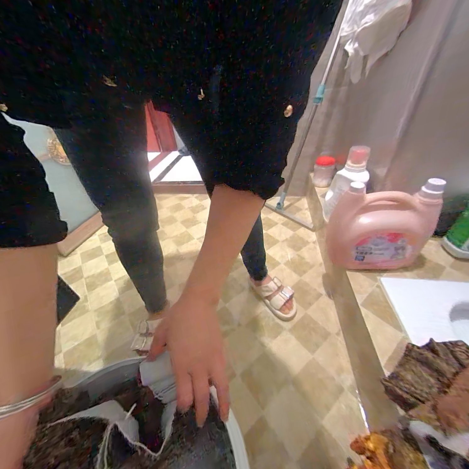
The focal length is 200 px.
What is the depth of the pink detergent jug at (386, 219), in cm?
58.8
